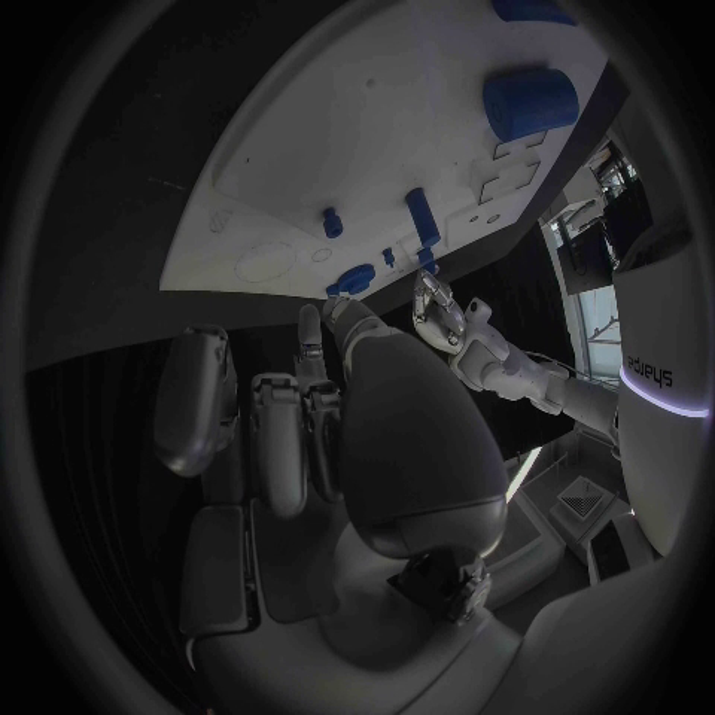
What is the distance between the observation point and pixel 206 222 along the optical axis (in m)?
0.10

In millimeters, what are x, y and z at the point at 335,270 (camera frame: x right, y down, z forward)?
(-22, -91, 255)

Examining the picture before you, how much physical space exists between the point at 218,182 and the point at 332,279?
0.698 ft

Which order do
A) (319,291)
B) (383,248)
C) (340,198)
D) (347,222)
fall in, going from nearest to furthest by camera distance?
(340,198) < (347,222) < (383,248) < (319,291)

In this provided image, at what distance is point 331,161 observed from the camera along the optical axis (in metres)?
0.09

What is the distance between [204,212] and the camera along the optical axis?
0.09 m

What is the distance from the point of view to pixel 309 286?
0.27 metres

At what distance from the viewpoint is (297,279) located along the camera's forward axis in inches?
9.11

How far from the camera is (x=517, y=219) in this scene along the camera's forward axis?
280mm

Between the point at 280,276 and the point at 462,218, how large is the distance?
23.6 centimetres

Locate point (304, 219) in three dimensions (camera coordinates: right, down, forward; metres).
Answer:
(-0.033, -0.076, 0.124)

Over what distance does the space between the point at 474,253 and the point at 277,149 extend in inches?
19.96

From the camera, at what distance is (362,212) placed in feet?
0.46

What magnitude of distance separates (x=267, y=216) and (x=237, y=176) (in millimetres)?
51

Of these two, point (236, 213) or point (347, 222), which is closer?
point (236, 213)

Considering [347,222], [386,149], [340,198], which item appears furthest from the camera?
[347,222]

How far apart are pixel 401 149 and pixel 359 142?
2.9cm

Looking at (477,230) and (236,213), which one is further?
(477,230)

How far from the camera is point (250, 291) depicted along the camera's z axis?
8.14 inches

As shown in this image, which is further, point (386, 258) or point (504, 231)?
point (504, 231)

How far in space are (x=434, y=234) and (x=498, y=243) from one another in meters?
0.44

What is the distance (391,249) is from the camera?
0.26 metres

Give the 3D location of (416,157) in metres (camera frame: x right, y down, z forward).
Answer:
(0.041, -0.103, 0.101)
